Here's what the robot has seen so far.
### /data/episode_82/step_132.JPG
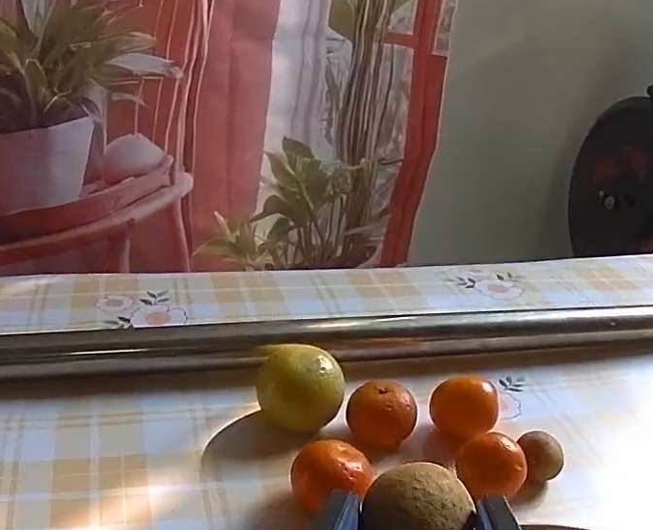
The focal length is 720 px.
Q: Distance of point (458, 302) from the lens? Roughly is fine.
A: 0.54 meters
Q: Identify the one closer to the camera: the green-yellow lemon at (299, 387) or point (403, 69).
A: the green-yellow lemon at (299, 387)
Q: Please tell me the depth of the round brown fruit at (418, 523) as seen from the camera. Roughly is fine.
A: 0.13 meters
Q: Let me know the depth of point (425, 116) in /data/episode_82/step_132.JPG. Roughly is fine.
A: 1.15 meters
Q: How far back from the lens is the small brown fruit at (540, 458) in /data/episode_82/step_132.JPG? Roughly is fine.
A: 0.35 meters
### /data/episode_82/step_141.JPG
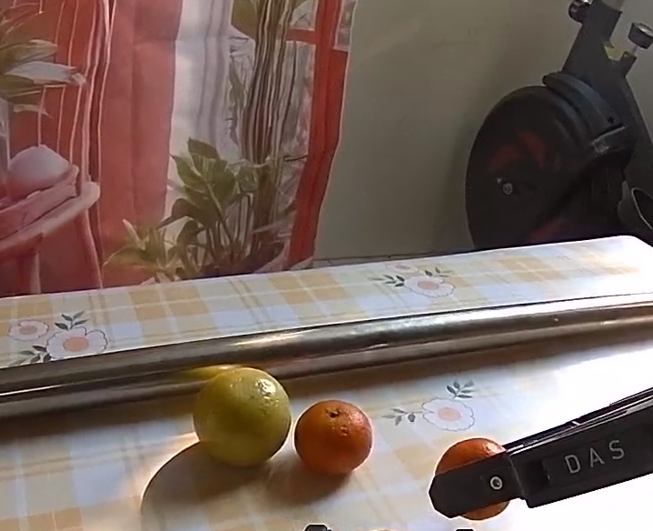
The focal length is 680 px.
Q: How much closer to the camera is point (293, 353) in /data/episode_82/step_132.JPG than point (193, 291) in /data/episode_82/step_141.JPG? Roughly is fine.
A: 0.10 meters
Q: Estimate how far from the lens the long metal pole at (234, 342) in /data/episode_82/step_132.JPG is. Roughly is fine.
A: 0.42 meters
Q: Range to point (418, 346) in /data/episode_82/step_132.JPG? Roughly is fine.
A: 0.45 meters
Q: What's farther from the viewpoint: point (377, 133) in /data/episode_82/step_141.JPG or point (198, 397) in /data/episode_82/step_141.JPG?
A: point (377, 133) in /data/episode_82/step_141.JPG
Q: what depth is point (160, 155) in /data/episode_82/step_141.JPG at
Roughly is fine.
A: 0.83 meters
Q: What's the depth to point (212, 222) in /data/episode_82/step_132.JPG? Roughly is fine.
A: 0.91 meters
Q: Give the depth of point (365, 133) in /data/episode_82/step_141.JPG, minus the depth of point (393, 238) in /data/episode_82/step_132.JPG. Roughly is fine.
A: 0.31 meters
